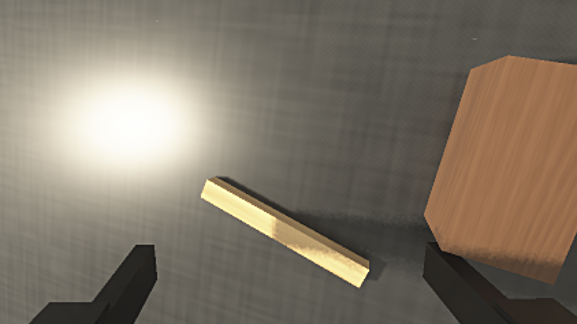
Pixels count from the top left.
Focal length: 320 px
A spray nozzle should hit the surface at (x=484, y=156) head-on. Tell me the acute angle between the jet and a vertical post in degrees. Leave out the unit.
0
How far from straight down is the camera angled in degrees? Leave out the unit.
17
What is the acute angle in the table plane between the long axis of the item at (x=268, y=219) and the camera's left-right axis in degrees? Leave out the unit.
24
